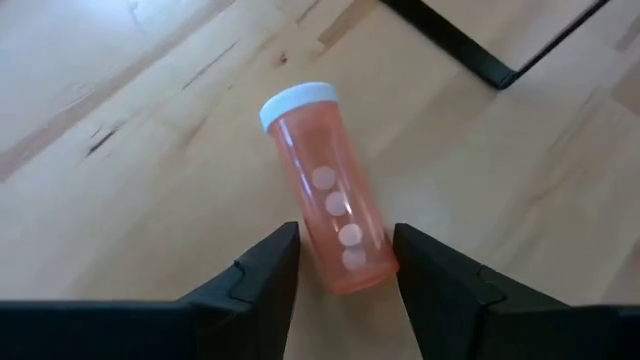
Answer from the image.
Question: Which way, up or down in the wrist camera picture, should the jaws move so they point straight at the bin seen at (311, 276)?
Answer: I can't tell, because I don't see any bin.

